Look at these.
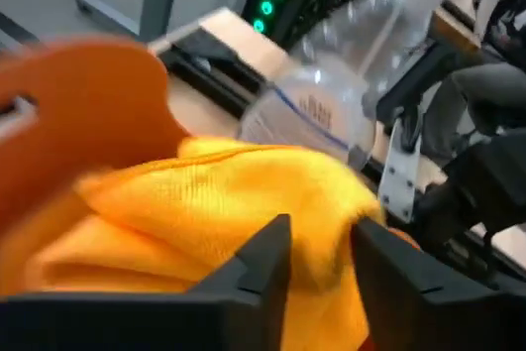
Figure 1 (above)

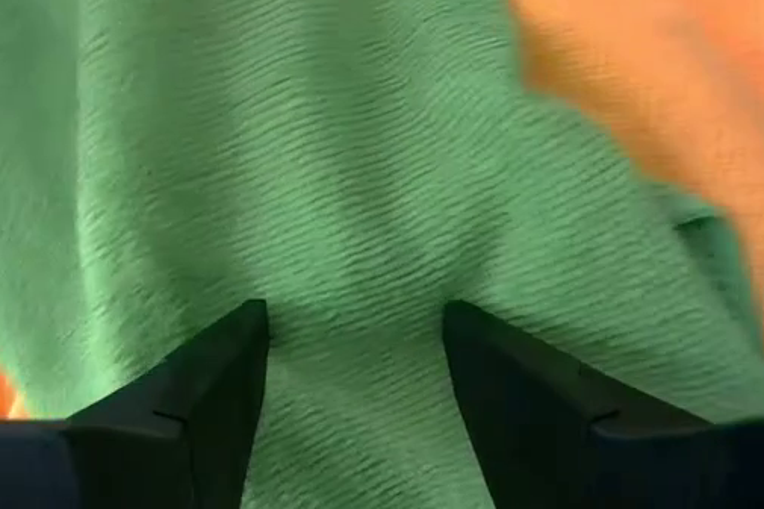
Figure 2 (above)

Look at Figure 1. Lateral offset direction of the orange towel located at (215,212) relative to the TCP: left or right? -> left
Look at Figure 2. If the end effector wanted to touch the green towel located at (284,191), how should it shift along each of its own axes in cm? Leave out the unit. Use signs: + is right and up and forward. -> [-2, +3, +1]
